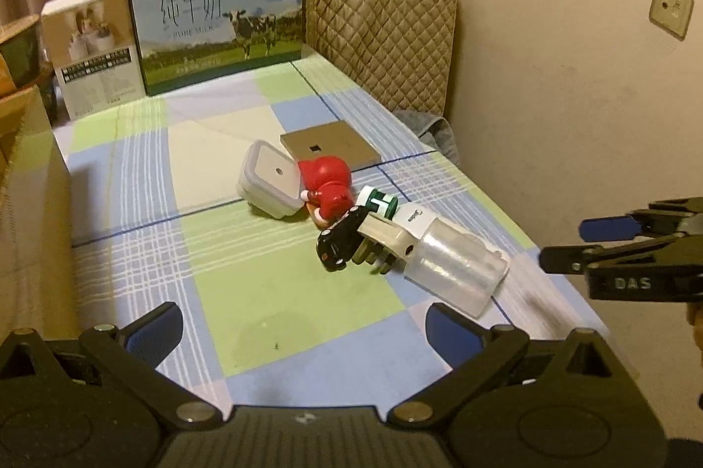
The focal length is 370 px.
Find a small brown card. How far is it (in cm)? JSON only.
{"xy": [334, 139], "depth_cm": 43.1}
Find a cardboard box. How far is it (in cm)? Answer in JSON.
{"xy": [215, 13], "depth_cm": 49.2}
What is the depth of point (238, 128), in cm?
46.2
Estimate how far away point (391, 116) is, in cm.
48.9
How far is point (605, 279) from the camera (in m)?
0.146
